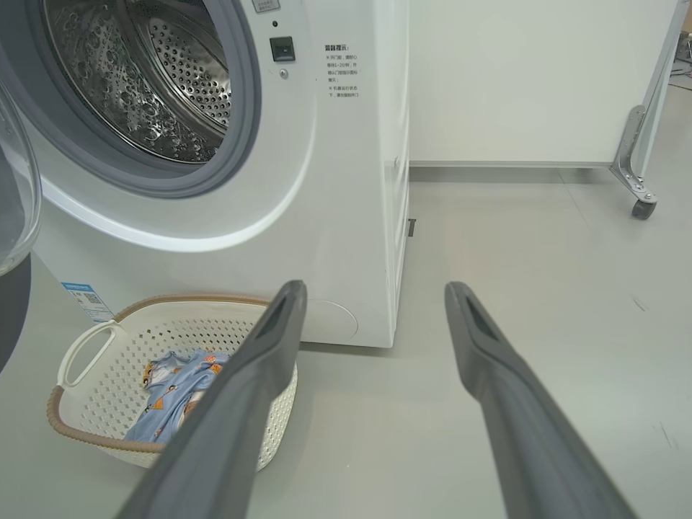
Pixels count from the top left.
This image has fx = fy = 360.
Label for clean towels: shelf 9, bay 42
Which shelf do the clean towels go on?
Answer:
Shelf 9
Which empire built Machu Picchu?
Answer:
The Inca Empire built Machu Picchu.
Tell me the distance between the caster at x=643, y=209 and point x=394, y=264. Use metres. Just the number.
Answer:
0.696
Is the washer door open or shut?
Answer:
The washer door is open.
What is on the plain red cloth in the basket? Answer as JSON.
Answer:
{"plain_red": false, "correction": "the cloth is light blue with orange and white patterns"}
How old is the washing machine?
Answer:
Can't tell from the photo.
